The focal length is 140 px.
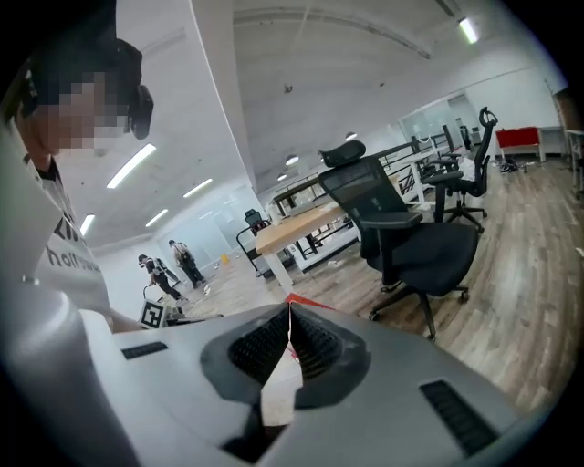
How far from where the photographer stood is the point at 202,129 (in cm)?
256.7

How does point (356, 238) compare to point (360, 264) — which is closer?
point (360, 264)

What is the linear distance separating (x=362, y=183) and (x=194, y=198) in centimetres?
625.7

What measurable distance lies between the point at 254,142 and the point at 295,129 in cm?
158.8

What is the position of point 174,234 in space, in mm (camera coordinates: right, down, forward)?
(-5173, -38, 5054)

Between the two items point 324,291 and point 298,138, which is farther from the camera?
point 298,138

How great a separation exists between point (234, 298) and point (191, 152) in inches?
165.58

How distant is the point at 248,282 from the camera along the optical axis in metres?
2.271

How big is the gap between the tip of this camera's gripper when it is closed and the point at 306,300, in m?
0.465

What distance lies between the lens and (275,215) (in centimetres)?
117.4

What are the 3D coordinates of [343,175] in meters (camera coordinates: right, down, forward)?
(0.328, -0.378, 0.795)

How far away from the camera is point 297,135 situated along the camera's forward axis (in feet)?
15.475

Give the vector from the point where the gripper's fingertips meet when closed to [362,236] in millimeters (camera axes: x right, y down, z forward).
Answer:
(411, -47, 621)

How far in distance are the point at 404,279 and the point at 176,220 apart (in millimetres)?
7151

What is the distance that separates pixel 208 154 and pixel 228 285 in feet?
13.553

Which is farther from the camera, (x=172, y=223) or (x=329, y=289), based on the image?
(x=172, y=223)

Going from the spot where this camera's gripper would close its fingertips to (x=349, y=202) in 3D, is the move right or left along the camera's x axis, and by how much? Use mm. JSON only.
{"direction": "right", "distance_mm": 349}

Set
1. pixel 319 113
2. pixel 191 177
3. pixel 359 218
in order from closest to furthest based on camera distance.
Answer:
pixel 359 218 < pixel 319 113 < pixel 191 177

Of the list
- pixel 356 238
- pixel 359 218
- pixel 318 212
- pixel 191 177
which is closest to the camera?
pixel 359 218

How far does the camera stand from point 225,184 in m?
5.130

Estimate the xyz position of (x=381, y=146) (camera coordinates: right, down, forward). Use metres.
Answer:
(3.904, -3.856, 4.695)

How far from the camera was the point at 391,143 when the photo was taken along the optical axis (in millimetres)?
4443

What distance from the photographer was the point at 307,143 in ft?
18.128

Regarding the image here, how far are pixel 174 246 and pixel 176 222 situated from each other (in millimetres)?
2846

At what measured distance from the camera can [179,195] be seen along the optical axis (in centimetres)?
472.0

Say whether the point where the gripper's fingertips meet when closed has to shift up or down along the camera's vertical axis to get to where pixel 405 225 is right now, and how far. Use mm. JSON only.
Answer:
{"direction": "up", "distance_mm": 80}

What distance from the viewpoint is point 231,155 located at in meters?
4.311
